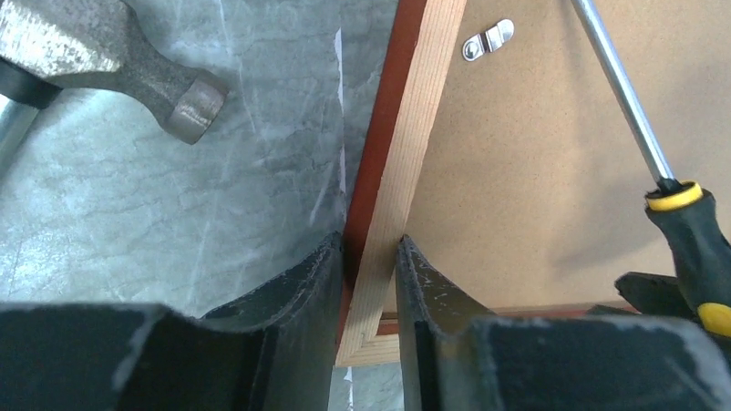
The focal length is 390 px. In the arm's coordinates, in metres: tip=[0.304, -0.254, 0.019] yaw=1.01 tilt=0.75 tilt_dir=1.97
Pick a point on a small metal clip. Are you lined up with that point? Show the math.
Small metal clip: pixel (484, 42)
Spot straight below the gripper: (369, 240)
Offset right in the picture ~ 0.043 m
Offset up in the picture ~ 0.072 m
Picture right, in the arm's axes = (cos(yaw), sin(yaw)) = (cos(1.01), sin(1.01)) = (0.532, 0.847)
Picture up, in the arm's axes = (-sin(yaw), cos(yaw)) = (-0.847, 0.532)
Move = offset right * picture right + offset up * picture up = 0.043 * (0.532, 0.847) + 0.072 * (-0.847, 0.532) = (-0.038, 0.075) m
New position = tip + move = (0.304, -0.254) + (-0.038, 0.075) = (0.266, -0.179) m
Length of the move = sqrt((-0.038)**2 + 0.075**2) = 0.084 m
Lined up (within 0.02 m)? 0.084 >= 0.02, so no
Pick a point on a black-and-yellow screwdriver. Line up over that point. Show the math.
Black-and-yellow screwdriver: pixel (720, 288)
Spot straight below the gripper: (369, 240)
Offset right in the picture ~ 0.103 m
Offset up in the picture ~ -0.010 m
Picture right, in the arm's axes = (cos(yaw), sin(yaw)) = (cos(1.01), sin(1.01)) = (0.532, 0.847)
Picture up, in the arm's axes = (-sin(yaw), cos(yaw)) = (-0.847, 0.532)
Move = offset right * picture right + offset up * picture up = 0.103 * (0.532, 0.847) + (-0.010) * (-0.847, 0.532) = (0.063, 0.082) m
New position = tip + move = (0.304, -0.254) + (0.063, 0.082) = (0.367, -0.172) m
Length of the move = sqrt(0.063**2 + 0.082**2) = 0.103 m
Already lined up (within 0.02 m)? 0.103 >= 0.02, so no
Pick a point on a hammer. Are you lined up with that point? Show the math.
Hammer: pixel (73, 42)
Spot straight below the gripper: (369, 240)
Offset right in the picture ~ -0.078 m
Offset up in the picture ~ 0.067 m
Picture right, in the arm's axes = (cos(yaw), sin(yaw)) = (cos(1.01), sin(1.01)) = (0.532, 0.847)
Picture up, in the arm's axes = (-sin(yaw), cos(yaw)) = (-0.847, 0.532)
Move = offset right * picture right + offset up * picture up = -0.078 * (0.532, 0.847) + 0.067 * (-0.847, 0.532) = (-0.098, -0.030) m
New position = tip + move = (0.304, -0.254) + (-0.098, -0.030) = (0.206, -0.284) m
Length of the move = sqrt((-0.098)**2 + (-0.030)**2) = 0.102 m
Lined up (within 0.02 m)? 0.102 >= 0.02, so no
